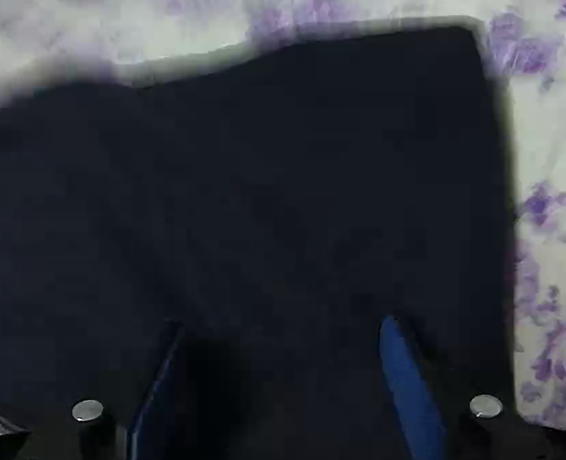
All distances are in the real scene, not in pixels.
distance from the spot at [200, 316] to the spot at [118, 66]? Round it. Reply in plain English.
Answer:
The spot at [118, 66] lies at a distance from the spot at [200, 316] of about 0.20 metres.
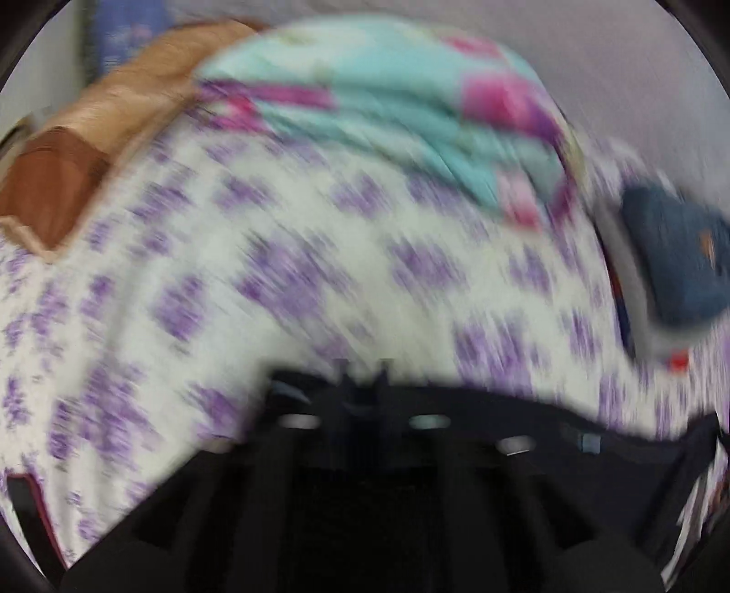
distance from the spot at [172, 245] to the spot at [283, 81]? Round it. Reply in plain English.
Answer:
The spot at [283, 81] lies at a distance from the spot at [172, 245] of about 0.19 metres.
